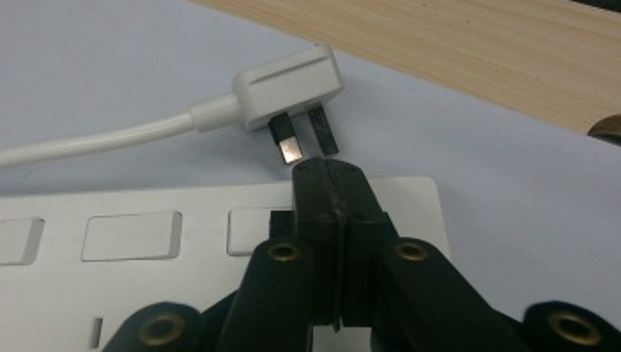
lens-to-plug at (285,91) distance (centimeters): 12.4
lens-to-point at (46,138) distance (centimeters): 15.9
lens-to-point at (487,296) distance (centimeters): 12.7
